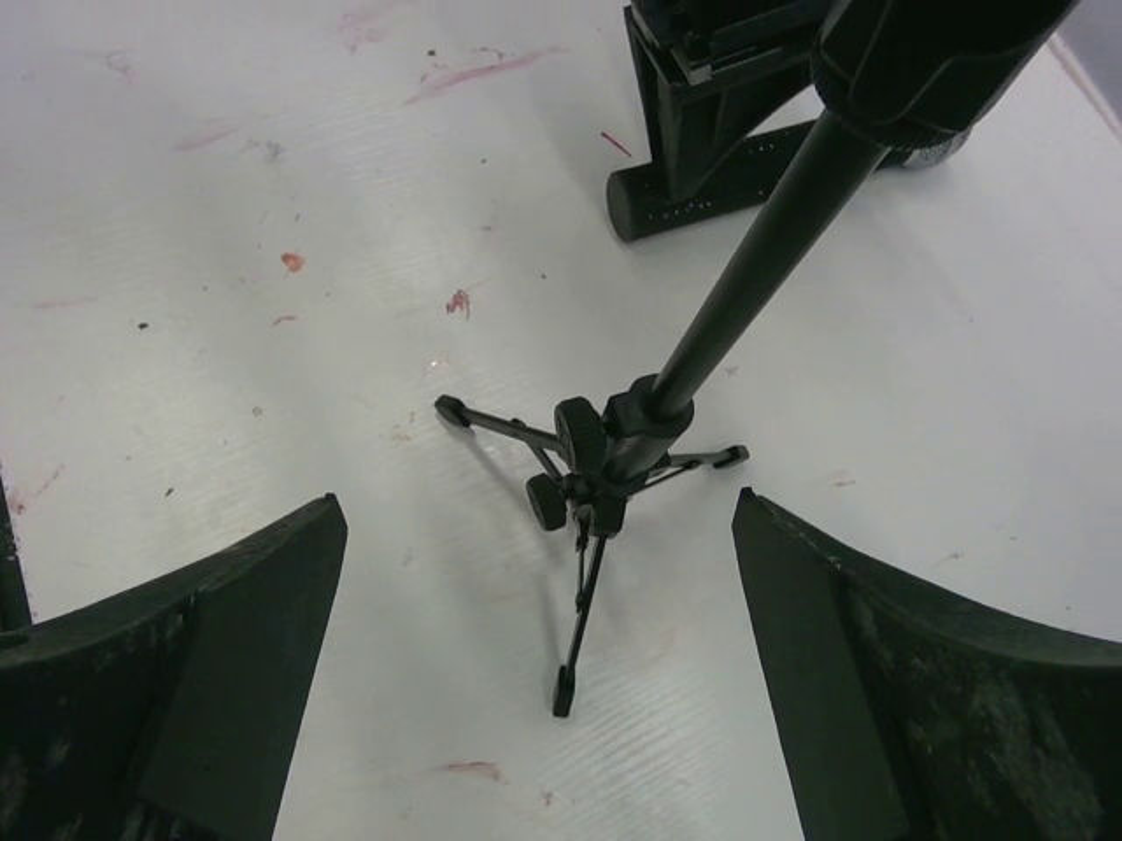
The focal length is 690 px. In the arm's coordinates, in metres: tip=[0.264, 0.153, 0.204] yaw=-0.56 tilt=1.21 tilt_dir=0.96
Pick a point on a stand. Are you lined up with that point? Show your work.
Stand: at (905, 79)
Spot straight below the gripper: (501, 599)
Gap right in the picture: about 0.033 m
Gap up in the picture: about 0.032 m
Picture right, in the arm's axes = (cos(yaw), sin(yaw)) = (cos(-0.56), sin(-0.56)) = (0.847, -0.531)
Picture up, in the arm's axes = (-sin(yaw), cos(yaw)) = (0.531, 0.847)
Move = gap right * picture right + gap up * picture up = 0.033 * (0.847, -0.531) + 0.032 * (0.531, 0.847) = (0.045, 0.010) m
Goal = tip + move = (0.264, 0.153) + (0.045, 0.010) = (0.309, 0.163) m
Length of the move = sqrt(0.045^2 + 0.010^2) = 0.046 m
Lined up (within 0.02 m)? 0.046 >= 0.02, so no
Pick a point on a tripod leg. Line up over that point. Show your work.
Tripod leg: at (567, 675)
Spot straight below the gripper: (501, 599)
Gap right in the picture: about 0.030 m
Gap up in the picture: about -0.034 m
Picture right, in the arm's axes = (cos(yaw), sin(yaw)) = (cos(-0.56), sin(-0.56)) = (0.847, -0.531)
Picture up, in the arm's axes = (-sin(yaw), cos(yaw)) = (0.531, 0.847)
Move = gap right * picture right + gap up * picture up = 0.030 * (0.847, -0.531) + (-0.034) * (0.531, 0.847) = (0.007, -0.045) m
Goal = tip + move = (0.264, 0.153) + (0.007, -0.045) = (0.271, 0.108) m
Length of the move = sqrt(0.007^2 + (-0.045)^2) = 0.046 m
Already lined up (within 0.02 m)? 0.046 >= 0.02, so no
